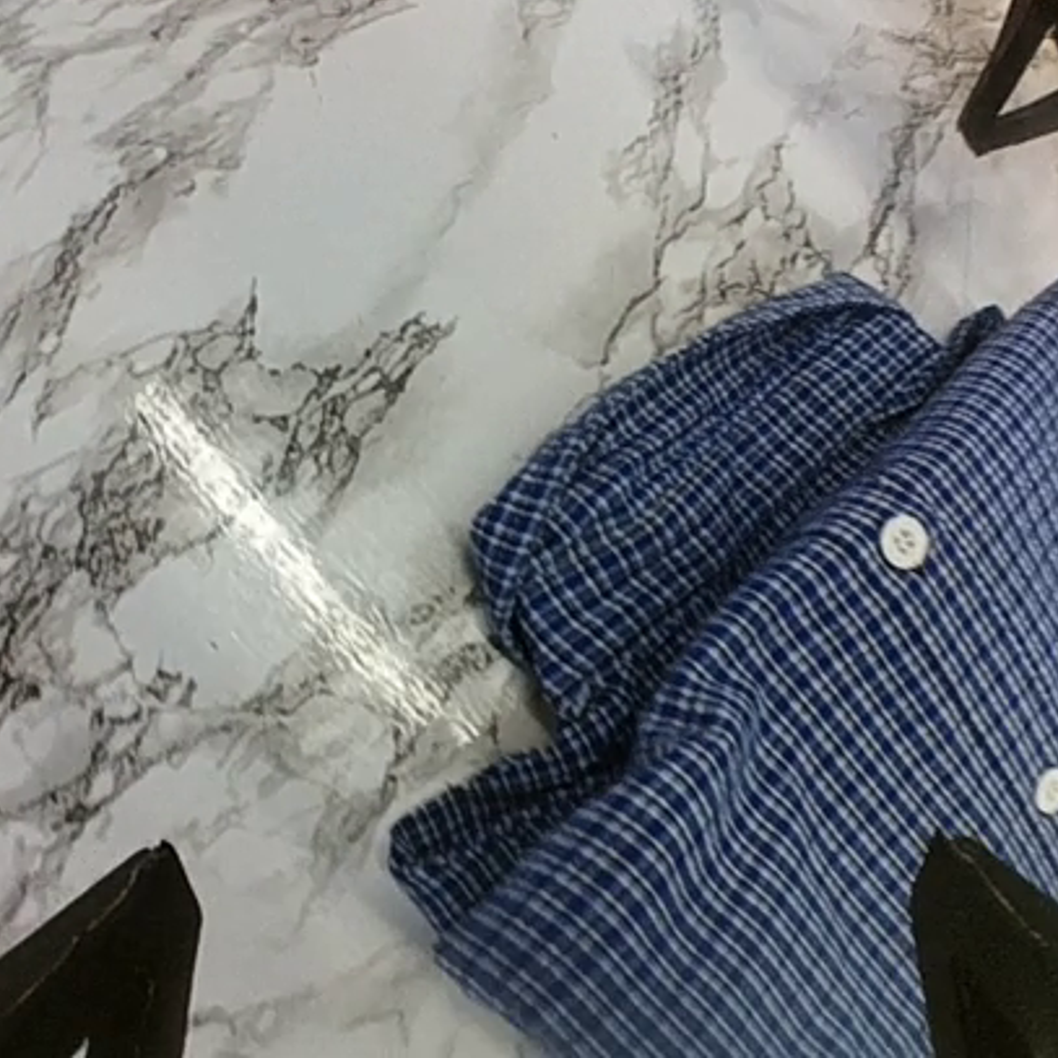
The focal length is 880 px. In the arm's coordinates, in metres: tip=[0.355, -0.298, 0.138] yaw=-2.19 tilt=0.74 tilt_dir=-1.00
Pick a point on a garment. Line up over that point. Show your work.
Garment: at (786, 700)
Going straight down, the gripper lands at: (392, 777)
Offset right in the picture: about 0.081 m
Offset up in the picture: about 0.019 m
Picture right, in the arm's axes = (cos(yaw), sin(yaw)) = (cos(-2.19), sin(-2.19)) = (-0.580, -0.814)
Picture up, in the arm's axes = (-sin(yaw), cos(yaw)) = (0.814, -0.580)
Move = offset right * picture right + offset up * picture up = 0.081 * (-0.580, -0.814) + 0.019 * (0.814, -0.580) = (-0.032, -0.077) m
Goal = tip + move = (0.355, -0.298) + (-0.032, -0.077) = (0.323, -0.375) m
Length of the move = sqrt((-0.032)^2 + (-0.077)^2) = 0.083 m
Lined up before moving (within 0.02 m)? 0.083 >= 0.02, so no
